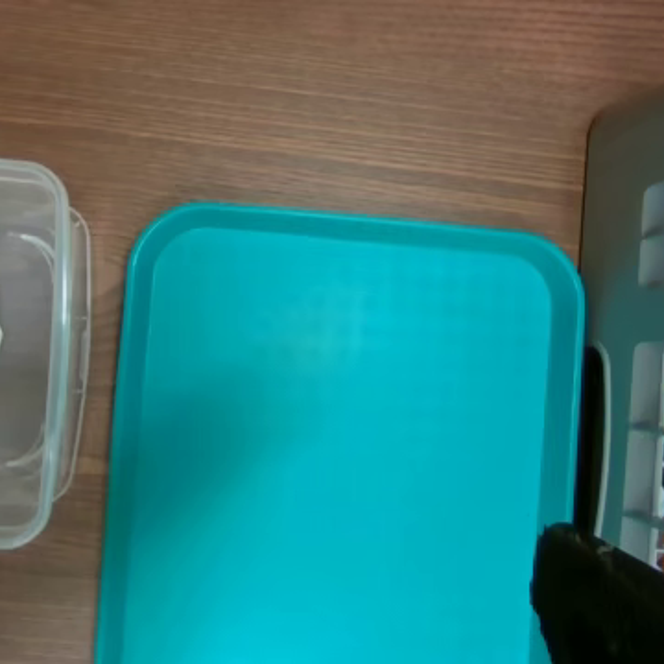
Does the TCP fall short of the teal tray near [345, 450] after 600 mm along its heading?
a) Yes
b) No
b)
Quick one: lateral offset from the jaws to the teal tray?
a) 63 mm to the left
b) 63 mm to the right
b)
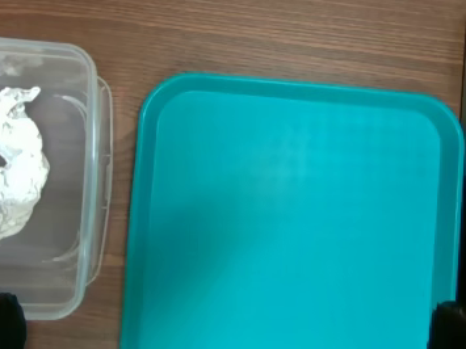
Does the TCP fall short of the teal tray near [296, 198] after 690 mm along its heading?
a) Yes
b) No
b)
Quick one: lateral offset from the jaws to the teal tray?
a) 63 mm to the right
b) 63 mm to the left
a)
